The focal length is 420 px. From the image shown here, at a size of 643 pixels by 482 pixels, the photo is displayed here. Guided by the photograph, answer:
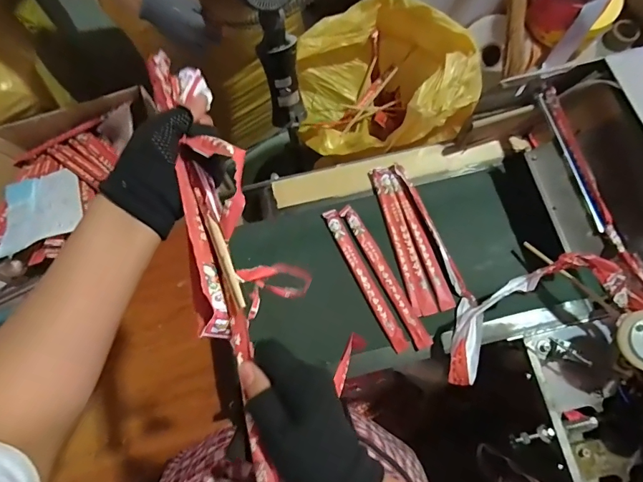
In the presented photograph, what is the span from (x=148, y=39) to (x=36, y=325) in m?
0.762

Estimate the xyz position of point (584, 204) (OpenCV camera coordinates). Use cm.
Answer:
(45.8, -6.3, 72.7)

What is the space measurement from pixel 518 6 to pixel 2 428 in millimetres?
1469

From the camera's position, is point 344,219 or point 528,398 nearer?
point 344,219

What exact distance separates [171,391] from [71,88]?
87.5cm

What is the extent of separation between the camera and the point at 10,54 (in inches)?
31.69

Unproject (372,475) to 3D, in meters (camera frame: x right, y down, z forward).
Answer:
(0.037, 0.170, 0.302)

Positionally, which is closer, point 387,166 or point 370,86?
point 387,166

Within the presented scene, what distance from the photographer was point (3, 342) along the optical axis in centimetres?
31.1

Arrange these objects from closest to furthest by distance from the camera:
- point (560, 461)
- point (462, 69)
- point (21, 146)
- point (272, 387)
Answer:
point (272, 387) < point (560, 461) < point (462, 69) < point (21, 146)

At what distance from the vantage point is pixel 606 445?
27.33 inches

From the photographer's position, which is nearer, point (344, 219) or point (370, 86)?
point (344, 219)

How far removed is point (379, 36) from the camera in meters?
0.951

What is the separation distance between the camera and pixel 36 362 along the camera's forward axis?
0.315m

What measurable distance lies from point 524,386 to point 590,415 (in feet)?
1.234

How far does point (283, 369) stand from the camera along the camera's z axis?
31.3 cm

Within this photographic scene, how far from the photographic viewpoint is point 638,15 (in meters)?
1.544

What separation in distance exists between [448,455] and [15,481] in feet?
3.886

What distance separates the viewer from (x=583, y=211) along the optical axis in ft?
2.387

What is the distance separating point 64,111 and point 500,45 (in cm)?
132.1

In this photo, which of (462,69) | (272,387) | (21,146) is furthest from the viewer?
(21,146)

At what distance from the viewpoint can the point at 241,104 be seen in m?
1.249

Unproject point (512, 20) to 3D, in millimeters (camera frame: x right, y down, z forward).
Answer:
(570, -659, 1245)
